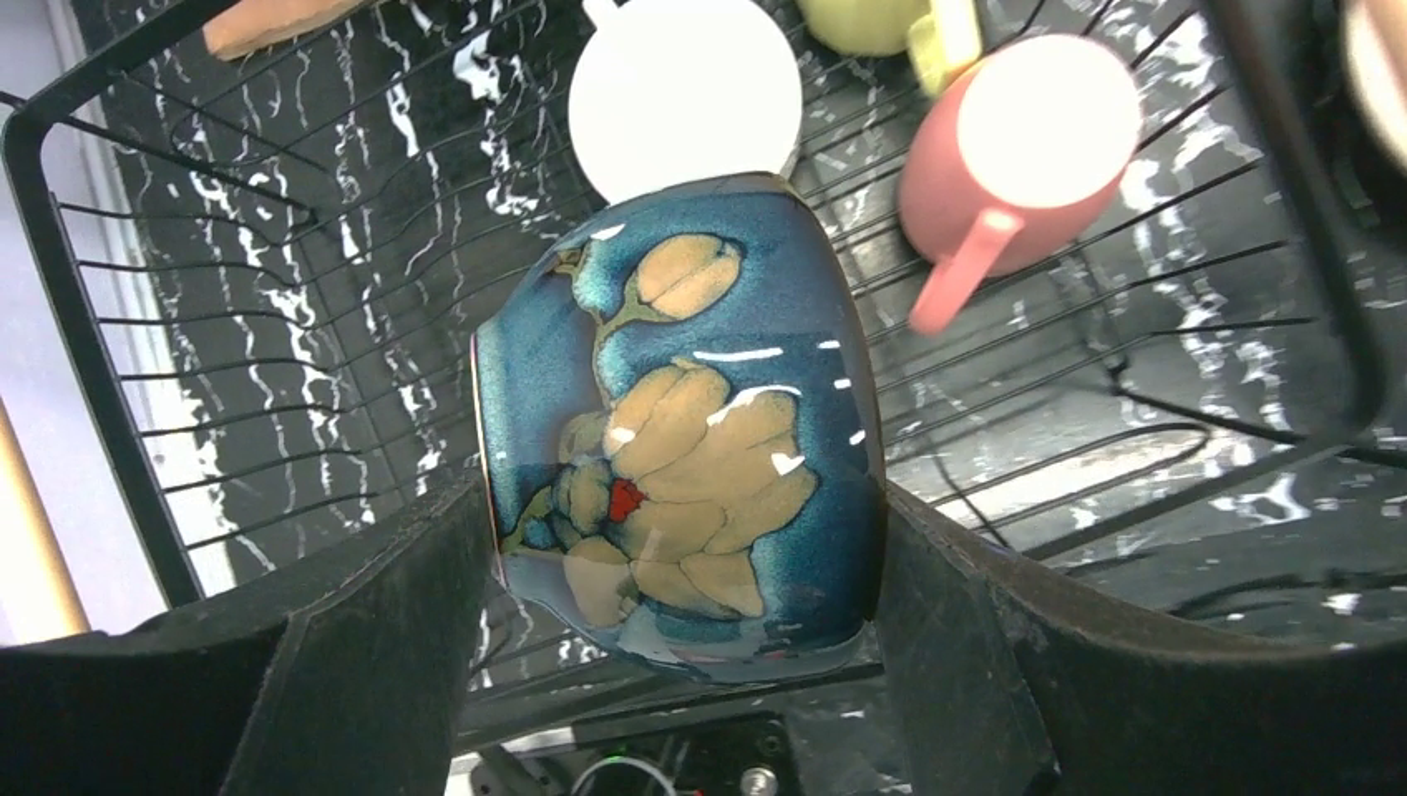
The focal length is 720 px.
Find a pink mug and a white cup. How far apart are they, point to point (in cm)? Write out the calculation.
Pink mug: at (1027, 133), depth ≈ 24.1 cm
White cup: at (686, 82), depth ≈ 31.3 cm
Gap in the image plane ≈ 12.6 cm
Depth gap = 31.3 - 24.1 = 7.2 cm
Distance = √(gap in the image plane² + depth gap²) = √(12.6² + 7.2²) = 14.5 cm
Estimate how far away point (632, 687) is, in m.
0.421
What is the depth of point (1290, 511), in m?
0.349
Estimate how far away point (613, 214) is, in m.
0.141
